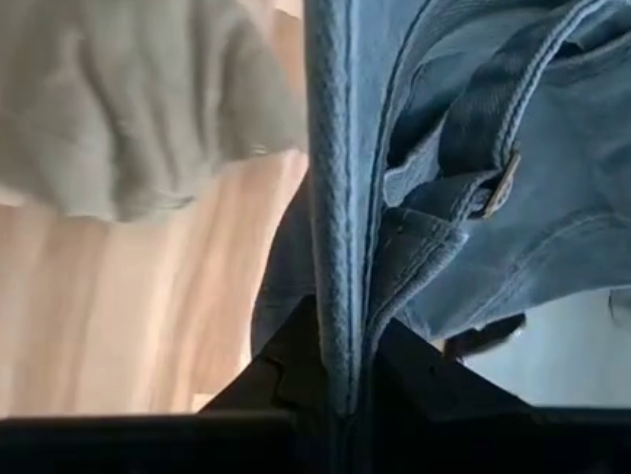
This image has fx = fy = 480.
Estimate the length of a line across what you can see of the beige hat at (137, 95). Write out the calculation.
Actual size ≈ 17.2 cm
Opposite edges: (2, 95), (290, 95)
Size in pixels = 290 − 2 = 288 px
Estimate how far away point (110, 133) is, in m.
0.25
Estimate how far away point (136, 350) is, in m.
0.32
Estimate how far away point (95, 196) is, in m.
0.28
